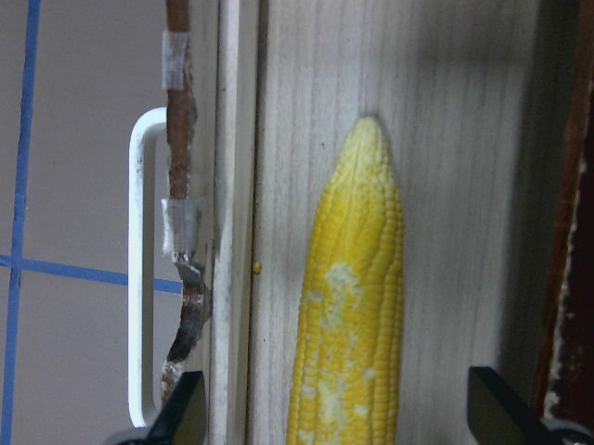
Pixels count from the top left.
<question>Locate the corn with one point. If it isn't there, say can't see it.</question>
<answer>[358, 307]</answer>
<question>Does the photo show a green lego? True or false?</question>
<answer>False</answer>
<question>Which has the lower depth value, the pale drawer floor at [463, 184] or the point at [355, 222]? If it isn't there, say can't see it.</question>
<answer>point at [355, 222]</answer>
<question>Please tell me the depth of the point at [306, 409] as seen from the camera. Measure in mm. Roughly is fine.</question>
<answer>186</answer>
